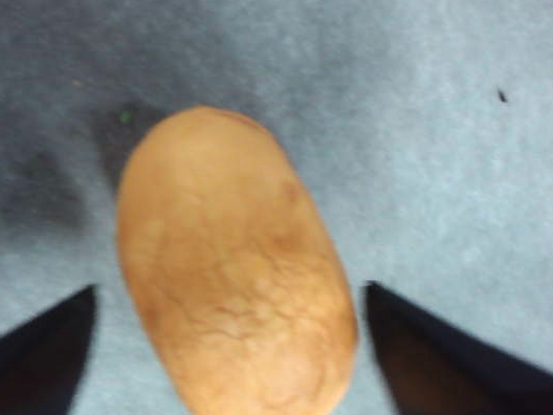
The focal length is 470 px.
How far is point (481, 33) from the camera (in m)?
0.170
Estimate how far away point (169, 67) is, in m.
0.149
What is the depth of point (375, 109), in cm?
16.7
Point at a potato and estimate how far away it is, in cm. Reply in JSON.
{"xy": [236, 277], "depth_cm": 10.8}
